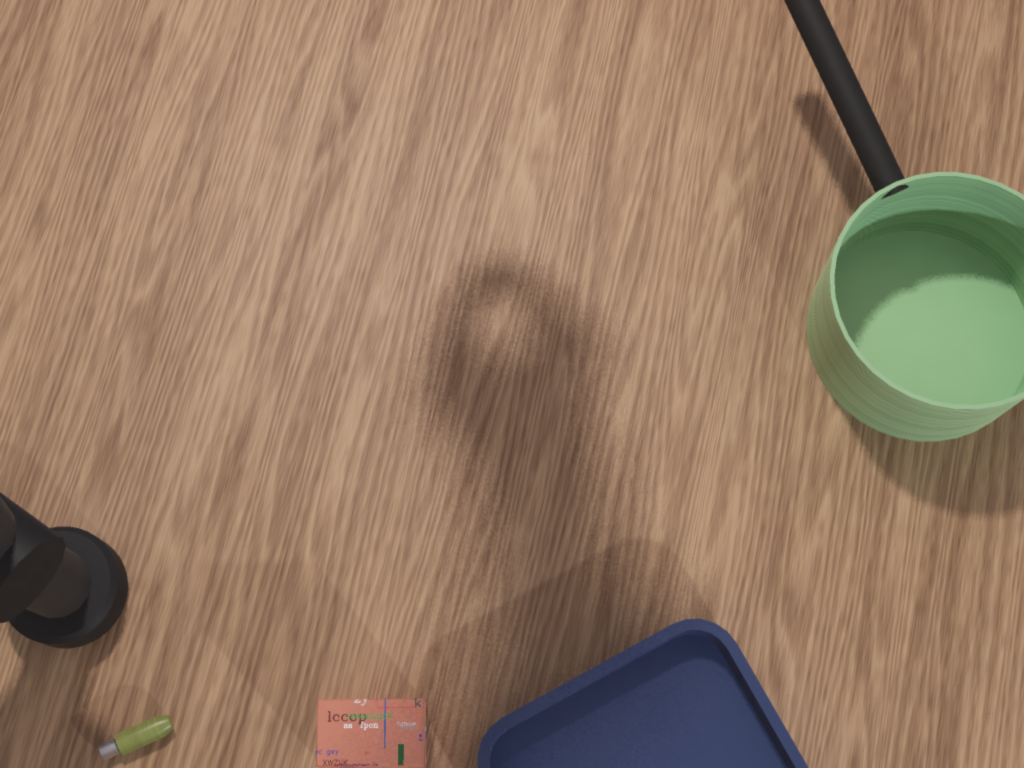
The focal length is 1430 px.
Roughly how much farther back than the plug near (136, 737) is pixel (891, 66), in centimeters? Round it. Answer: 16
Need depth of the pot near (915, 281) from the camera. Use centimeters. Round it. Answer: 106
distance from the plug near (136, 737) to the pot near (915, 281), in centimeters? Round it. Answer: 64
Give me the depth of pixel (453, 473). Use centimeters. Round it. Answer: 102
